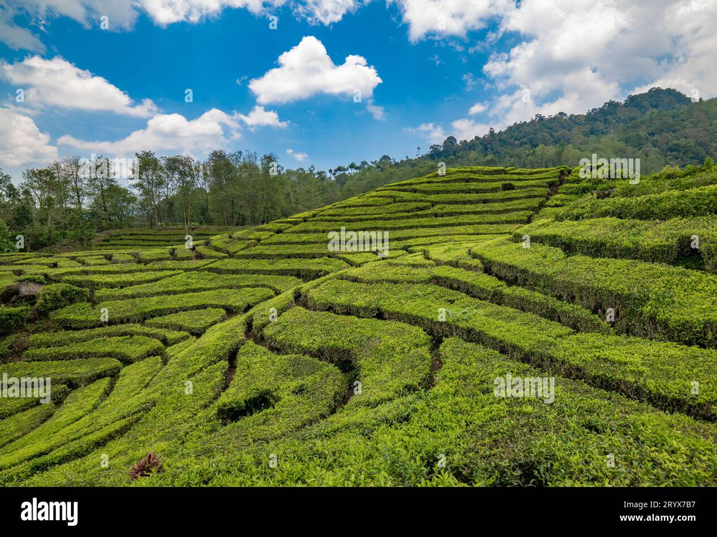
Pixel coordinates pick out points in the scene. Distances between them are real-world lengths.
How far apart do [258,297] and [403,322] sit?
32.8ft

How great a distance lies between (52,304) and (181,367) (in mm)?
12621

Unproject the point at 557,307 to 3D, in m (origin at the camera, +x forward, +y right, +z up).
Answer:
(9.41, 5.76, -1.13)

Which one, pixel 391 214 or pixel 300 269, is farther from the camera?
pixel 391 214

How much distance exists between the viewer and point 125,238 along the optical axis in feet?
164

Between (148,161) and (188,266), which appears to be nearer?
(188,266)

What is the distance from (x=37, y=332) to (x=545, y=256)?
24172 millimetres

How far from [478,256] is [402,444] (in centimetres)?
1216

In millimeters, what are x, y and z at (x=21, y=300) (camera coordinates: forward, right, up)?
(17677, -18353, -1731)

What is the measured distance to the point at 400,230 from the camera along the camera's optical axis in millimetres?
29174

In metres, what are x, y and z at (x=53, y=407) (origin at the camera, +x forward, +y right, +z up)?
(11.53, -10.84, -4.94)

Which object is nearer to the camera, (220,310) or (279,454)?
(279,454)

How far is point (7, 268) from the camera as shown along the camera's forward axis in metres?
23.4

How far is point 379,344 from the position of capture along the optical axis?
32.7 feet

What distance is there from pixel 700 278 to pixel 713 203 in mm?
4836

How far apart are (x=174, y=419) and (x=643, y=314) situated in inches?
462

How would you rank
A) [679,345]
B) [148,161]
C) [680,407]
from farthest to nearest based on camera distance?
[148,161] → [679,345] → [680,407]

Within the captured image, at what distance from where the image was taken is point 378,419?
6000 mm

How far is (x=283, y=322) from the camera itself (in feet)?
42.7

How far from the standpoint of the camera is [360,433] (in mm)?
5714

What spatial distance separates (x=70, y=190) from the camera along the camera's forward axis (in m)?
54.0

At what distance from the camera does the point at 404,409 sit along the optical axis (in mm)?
6242

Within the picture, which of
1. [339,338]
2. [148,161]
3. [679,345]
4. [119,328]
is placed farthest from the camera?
[148,161]
